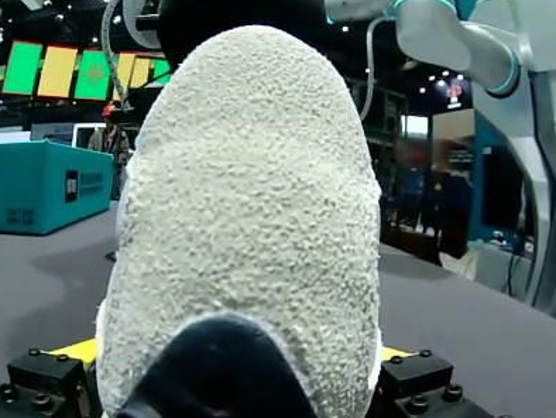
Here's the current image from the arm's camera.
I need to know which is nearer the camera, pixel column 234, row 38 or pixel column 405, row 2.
Pixel column 234, row 38
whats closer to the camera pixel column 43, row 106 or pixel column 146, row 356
Pixel column 146, row 356
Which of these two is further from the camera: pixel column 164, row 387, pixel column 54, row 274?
Pixel column 54, row 274
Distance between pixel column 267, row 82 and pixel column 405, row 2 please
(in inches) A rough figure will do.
20 inches
